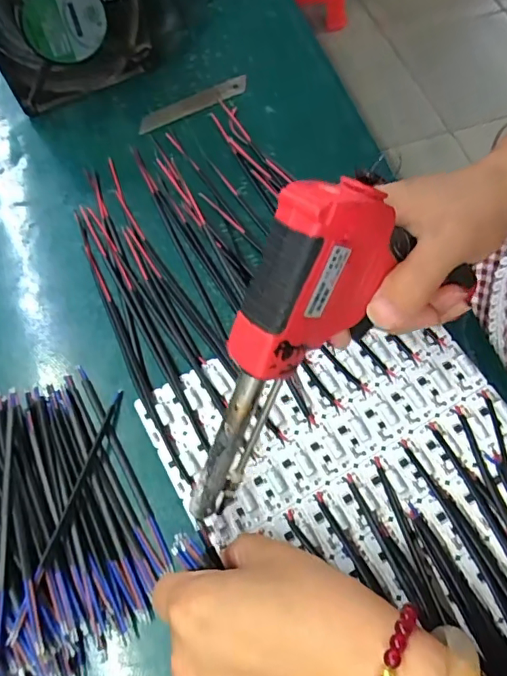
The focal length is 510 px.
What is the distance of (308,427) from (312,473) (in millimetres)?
28

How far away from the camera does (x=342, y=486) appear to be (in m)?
0.296

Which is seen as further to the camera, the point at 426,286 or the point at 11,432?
the point at 11,432

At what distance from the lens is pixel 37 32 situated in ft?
1.238

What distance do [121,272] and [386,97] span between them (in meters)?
1.136

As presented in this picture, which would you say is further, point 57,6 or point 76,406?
point 57,6

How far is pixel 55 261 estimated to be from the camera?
1.210 feet

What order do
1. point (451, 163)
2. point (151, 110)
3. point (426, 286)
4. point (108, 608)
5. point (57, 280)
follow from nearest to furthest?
point (426, 286), point (108, 608), point (57, 280), point (151, 110), point (451, 163)

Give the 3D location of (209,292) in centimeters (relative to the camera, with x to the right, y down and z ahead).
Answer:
(-3.1, -3.1, 35.8)

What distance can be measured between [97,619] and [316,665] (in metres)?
0.141

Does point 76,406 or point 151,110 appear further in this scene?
point 151,110

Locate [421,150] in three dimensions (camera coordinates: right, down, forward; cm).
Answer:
(45.0, -50.4, 136.4)

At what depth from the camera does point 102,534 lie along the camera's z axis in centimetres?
29.2

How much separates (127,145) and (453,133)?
48.47 inches

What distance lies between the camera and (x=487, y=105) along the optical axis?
1.401m

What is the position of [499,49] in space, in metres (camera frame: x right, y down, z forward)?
(0.708, -0.828, 1.459)

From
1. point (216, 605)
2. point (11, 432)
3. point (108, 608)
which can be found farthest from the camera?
point (11, 432)

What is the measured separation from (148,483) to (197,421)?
47mm

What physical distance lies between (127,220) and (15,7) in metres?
0.161

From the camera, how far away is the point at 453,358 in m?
0.321

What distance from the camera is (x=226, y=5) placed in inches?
18.43

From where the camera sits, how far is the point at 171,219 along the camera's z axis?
384 millimetres

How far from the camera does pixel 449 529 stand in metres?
0.281
